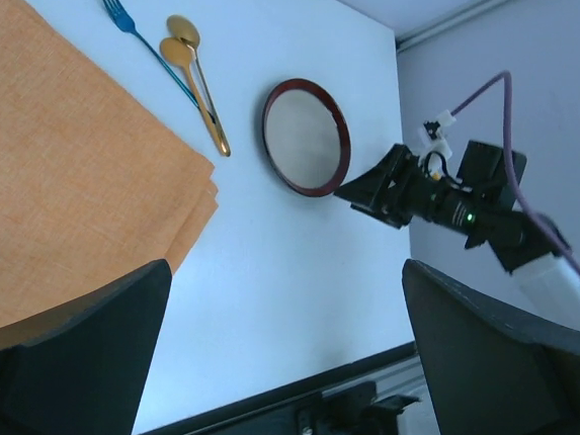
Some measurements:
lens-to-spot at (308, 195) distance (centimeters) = 66
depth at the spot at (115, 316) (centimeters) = 10
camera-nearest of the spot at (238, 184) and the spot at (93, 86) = spot at (93, 86)
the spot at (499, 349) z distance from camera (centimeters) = 8
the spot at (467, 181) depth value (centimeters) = 50
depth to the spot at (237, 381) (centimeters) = 56
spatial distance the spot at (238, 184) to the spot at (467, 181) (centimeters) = 31
